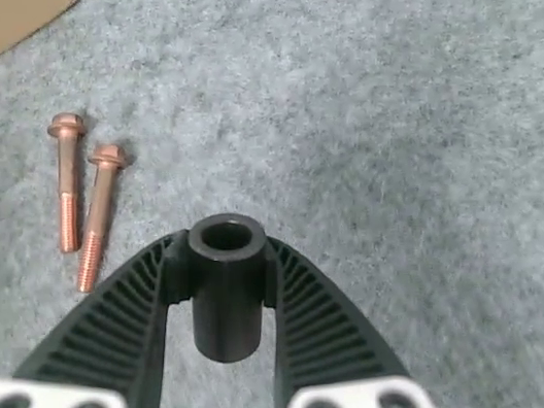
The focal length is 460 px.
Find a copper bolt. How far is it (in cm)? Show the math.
Location: (68, 128)
Opposite edges: (66, 113), (66, 251)
Span in the image = 251 − 113 = 138 px
Physical span ≈ 7.4 cm
Depth = focal length × physical span / span in the image = 460 × 7.4 / 138 = 24.7 cm
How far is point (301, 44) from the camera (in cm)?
25.2
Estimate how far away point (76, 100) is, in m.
0.274
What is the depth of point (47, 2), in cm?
28.3
